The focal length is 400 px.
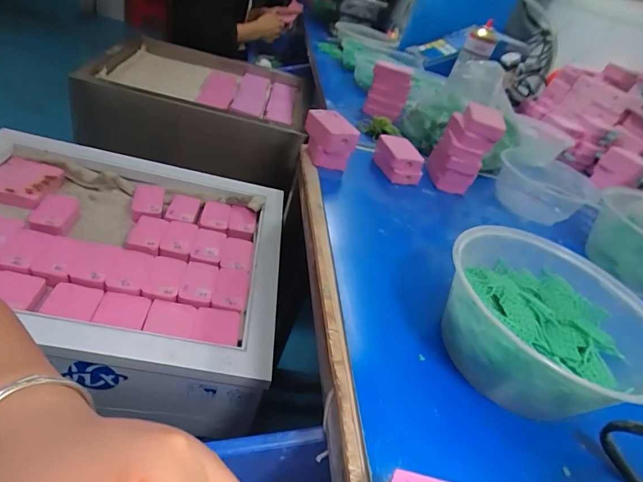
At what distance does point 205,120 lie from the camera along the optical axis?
831 millimetres

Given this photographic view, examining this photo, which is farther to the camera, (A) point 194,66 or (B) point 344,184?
(A) point 194,66

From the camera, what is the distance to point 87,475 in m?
0.12

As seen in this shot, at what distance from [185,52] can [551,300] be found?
103.3cm

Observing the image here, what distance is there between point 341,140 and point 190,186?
12.50 inches

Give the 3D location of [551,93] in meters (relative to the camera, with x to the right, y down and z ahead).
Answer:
(0.539, -0.350, 1.002)

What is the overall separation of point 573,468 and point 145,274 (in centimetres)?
48.5

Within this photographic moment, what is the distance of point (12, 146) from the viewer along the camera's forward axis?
638 millimetres

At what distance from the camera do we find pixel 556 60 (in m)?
1.13

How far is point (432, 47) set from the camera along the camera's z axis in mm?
1066

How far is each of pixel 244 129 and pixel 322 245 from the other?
0.51 meters

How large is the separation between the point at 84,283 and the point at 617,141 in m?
0.95

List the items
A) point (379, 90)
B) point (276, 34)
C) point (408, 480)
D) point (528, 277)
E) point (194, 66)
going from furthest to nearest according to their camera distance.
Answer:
point (276, 34) > point (194, 66) > point (379, 90) > point (528, 277) > point (408, 480)

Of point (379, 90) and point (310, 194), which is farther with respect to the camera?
point (379, 90)

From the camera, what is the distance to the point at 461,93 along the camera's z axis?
655mm

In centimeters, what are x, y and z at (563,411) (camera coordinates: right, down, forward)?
(16.9, 12.0, 29.9)

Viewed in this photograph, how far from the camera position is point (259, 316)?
20.45 inches

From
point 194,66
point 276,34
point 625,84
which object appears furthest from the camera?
point 276,34

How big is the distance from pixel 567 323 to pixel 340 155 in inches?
12.38

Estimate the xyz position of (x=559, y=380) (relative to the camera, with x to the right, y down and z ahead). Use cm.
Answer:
(15.3, 9.1, 27.5)

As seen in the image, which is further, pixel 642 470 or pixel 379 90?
pixel 379 90

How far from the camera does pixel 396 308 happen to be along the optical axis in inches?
15.25

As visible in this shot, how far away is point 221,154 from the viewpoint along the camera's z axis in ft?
3.02
